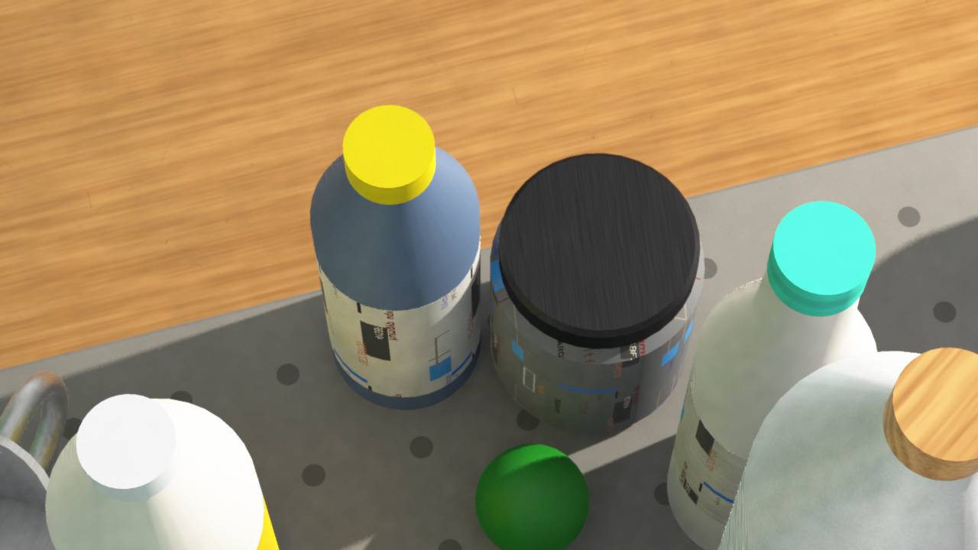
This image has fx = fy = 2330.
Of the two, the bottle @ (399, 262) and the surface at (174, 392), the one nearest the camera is the bottle @ (399, 262).
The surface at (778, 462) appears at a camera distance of 64.2cm.
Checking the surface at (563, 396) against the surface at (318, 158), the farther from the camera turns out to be the surface at (318, 158).
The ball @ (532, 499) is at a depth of 85.1cm.
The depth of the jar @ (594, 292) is 81.9cm.
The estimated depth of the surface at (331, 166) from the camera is 81.0cm.
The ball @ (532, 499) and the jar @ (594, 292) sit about 8.5cm from each other.
